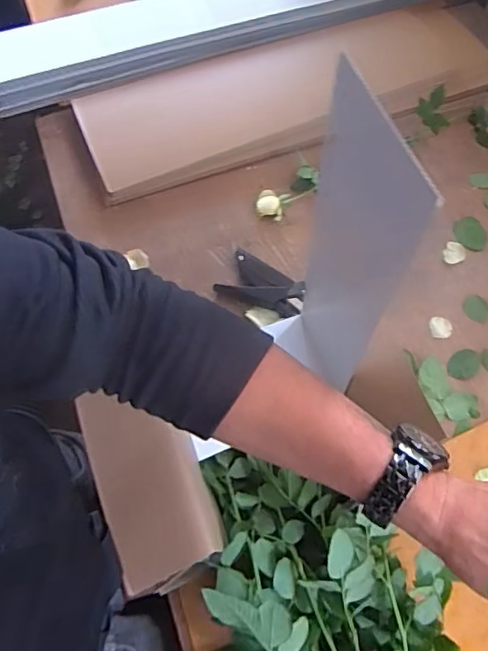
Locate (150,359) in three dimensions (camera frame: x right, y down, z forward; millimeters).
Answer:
(-49, 16, 332)

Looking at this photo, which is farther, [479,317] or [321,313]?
[479,317]

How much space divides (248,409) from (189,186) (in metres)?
0.579

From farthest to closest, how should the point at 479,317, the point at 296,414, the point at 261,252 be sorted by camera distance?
1. the point at 261,252
2. the point at 479,317
3. the point at 296,414

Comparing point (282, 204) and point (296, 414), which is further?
point (282, 204)

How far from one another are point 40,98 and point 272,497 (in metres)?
0.731

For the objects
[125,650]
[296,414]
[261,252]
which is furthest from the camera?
[261,252]

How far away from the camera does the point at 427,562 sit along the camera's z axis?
1.813 feet

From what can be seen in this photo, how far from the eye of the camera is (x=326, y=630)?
541 millimetres

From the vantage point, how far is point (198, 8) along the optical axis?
931 mm

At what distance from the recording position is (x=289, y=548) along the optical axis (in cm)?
57.0

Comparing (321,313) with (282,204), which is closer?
(321,313)

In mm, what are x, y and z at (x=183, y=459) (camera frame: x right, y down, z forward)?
(-44, 115, 509)

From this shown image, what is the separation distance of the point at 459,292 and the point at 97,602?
1.859ft

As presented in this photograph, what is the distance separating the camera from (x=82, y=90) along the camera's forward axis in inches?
35.30

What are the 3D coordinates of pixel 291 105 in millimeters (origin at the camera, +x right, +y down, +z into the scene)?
(88, -375, 830)

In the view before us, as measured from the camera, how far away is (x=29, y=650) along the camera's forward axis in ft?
1.096

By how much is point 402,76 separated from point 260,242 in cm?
39.9

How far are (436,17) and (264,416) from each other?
3.074ft

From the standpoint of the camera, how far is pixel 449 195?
77.6 cm

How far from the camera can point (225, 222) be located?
0.814m

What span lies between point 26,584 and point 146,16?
909 millimetres

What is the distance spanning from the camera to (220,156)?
82.1 cm
